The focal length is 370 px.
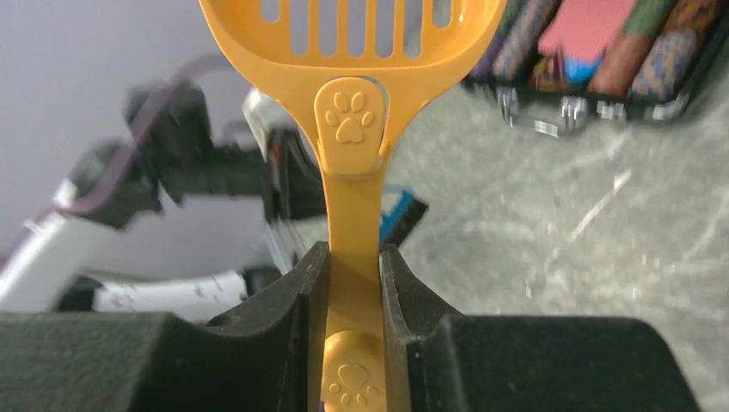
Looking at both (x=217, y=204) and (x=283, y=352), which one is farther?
(x=217, y=204)

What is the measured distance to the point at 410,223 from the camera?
47.8 centimetres

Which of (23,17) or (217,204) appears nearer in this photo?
(23,17)

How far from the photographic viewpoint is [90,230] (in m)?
0.389

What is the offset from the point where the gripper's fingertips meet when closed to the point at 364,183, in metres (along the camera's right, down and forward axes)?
(0.004, -0.025, -0.032)

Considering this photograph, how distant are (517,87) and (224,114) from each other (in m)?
0.525

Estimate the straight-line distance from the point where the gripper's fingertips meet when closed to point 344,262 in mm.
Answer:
22

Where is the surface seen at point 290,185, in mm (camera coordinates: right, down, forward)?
(-88, -20, 410)

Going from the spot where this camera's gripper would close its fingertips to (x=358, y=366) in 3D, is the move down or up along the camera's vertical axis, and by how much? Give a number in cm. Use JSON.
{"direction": "down", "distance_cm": 3.9}

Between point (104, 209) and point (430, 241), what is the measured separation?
0.408 metres

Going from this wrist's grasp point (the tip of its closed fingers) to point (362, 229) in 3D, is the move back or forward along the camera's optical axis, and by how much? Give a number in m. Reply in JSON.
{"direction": "back", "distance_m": 0.026}

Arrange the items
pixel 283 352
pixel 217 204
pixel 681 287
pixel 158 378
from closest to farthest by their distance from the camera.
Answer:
pixel 158 378, pixel 283 352, pixel 681 287, pixel 217 204

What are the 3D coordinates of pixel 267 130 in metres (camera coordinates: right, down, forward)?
(-0.101, -0.072, 0.365)

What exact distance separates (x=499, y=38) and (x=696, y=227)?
13.67 inches

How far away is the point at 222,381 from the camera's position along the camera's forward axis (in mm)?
50

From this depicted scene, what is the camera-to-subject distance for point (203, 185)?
39.2 cm

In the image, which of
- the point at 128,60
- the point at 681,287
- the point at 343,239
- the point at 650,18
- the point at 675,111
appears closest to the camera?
the point at 343,239

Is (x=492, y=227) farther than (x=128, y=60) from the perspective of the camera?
No

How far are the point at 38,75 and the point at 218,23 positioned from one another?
660 mm

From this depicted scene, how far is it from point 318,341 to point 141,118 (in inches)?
12.55

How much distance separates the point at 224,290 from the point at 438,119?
1.440 ft

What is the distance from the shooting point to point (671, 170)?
38.3 centimetres

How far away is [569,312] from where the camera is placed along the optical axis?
40.4 centimetres

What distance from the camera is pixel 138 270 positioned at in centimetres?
80.3

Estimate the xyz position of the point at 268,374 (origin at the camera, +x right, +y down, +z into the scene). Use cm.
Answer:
(-1.7, 2.8, 6.1)

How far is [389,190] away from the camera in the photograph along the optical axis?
2.158ft

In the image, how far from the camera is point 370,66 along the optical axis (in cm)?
12.1
